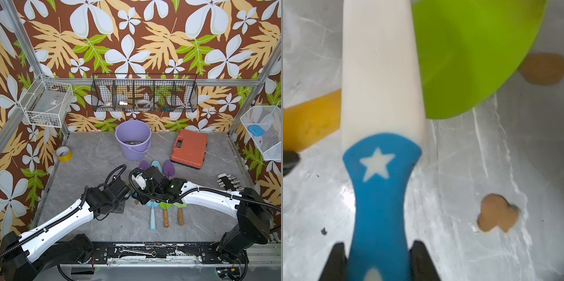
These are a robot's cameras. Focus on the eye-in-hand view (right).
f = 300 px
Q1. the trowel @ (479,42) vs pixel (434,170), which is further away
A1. Pixel (434,170).

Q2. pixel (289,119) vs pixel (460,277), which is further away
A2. Pixel (460,277).

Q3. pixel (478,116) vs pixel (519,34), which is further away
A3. Pixel (478,116).

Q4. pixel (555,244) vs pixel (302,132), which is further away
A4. Pixel (555,244).

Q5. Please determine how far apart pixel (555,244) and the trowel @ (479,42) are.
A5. 5.4 inches.

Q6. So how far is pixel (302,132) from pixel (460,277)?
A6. 6.2 inches.

